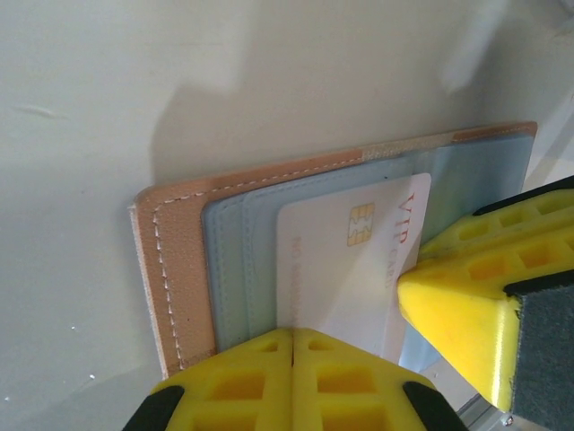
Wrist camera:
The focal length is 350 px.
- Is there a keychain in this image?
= No
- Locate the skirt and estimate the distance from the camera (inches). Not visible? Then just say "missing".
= missing
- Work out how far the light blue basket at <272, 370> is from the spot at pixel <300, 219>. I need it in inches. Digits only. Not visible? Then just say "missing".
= missing
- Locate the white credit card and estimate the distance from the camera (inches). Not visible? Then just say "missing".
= <332, 270>, 3.7 inches
